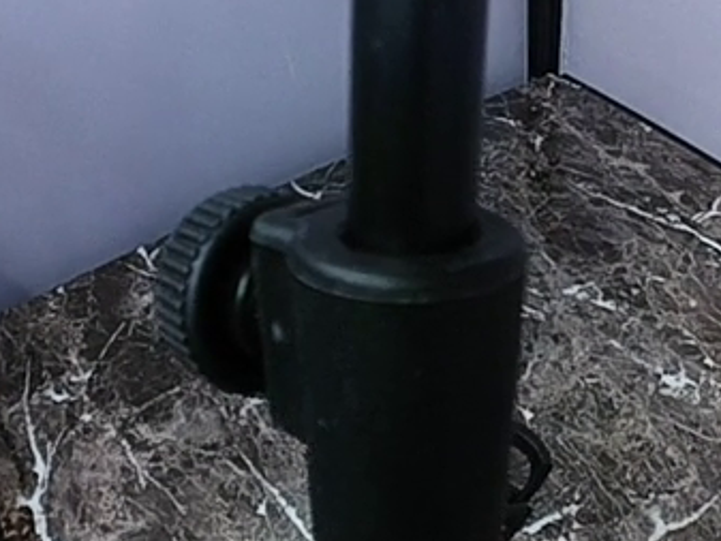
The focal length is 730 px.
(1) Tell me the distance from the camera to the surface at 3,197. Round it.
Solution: 62 cm
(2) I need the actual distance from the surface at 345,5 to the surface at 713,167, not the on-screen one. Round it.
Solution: 40 cm
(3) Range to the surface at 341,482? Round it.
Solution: 6 cm
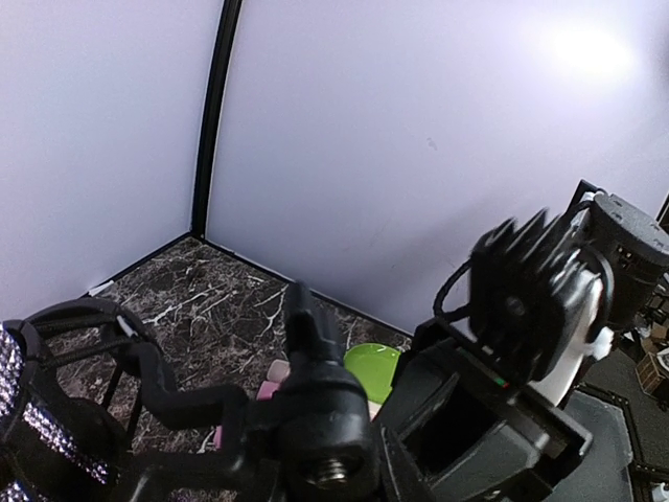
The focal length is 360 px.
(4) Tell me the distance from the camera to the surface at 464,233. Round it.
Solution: 69 cm
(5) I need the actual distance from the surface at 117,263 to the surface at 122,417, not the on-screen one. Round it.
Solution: 38 cm
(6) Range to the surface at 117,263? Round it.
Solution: 70 cm
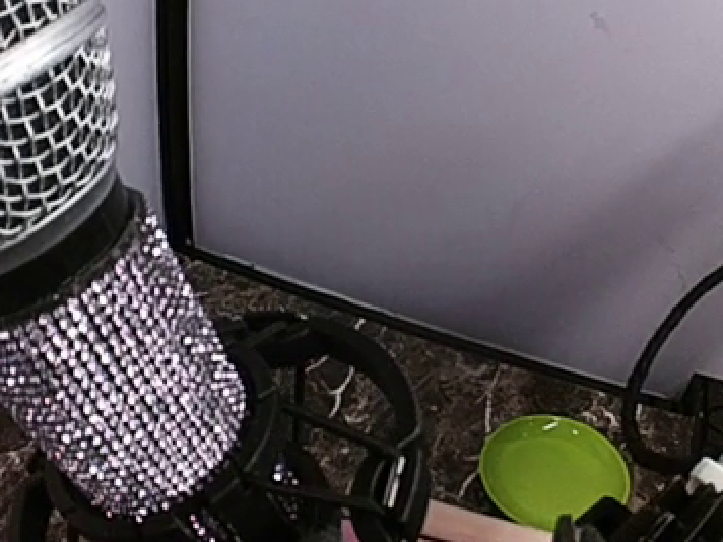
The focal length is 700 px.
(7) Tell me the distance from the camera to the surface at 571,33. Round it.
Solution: 64 cm
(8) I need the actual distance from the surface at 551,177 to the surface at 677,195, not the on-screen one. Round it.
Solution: 14 cm
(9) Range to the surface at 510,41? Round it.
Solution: 67 cm
